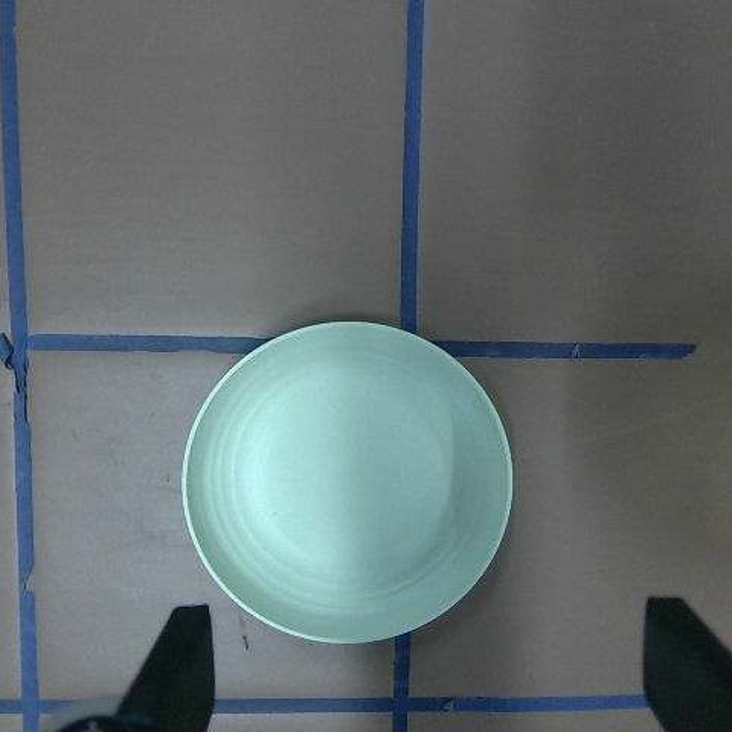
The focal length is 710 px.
After a 12 cm push forward along its pointing axis, is the end effector still shy of the pale green plate seen at column 349, row 473?
a: No
b: Yes
b
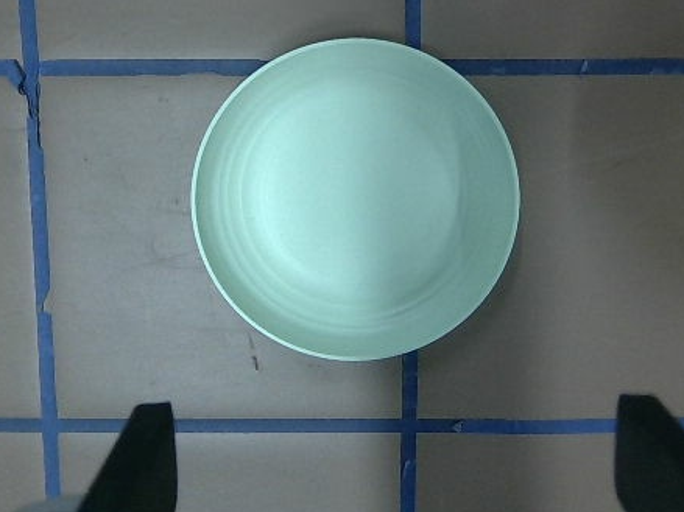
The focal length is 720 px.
After a 20 cm push forward along its pointing axis, is the end effector still shy of the pale green plate seen at column 356, row 196?
a: No
b: Yes
b
